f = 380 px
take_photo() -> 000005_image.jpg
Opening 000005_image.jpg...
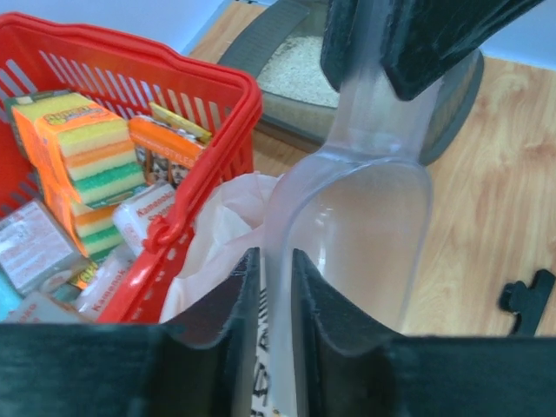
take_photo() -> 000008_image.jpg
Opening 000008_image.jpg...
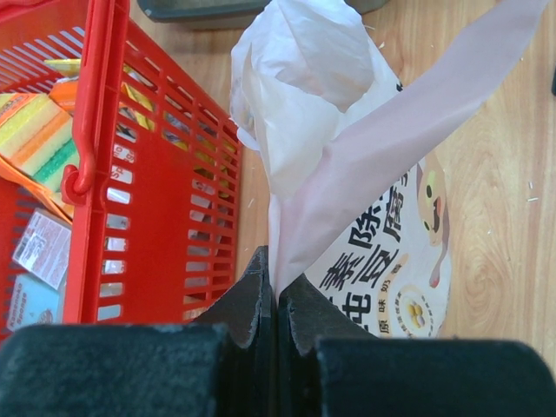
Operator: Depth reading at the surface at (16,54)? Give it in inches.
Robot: 13.4 in.
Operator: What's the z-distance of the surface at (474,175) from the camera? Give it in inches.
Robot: 13.7 in.
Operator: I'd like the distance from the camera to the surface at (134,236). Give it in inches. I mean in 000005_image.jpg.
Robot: 13.8 in.
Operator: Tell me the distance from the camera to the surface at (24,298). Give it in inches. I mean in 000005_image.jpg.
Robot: 13.6 in.
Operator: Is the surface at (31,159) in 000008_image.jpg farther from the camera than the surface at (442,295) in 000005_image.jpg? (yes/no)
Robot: No.
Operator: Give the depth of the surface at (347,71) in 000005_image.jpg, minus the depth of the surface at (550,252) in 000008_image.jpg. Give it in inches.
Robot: -7.9 in.
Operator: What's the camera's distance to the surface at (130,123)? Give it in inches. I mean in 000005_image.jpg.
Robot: 15.6 in.
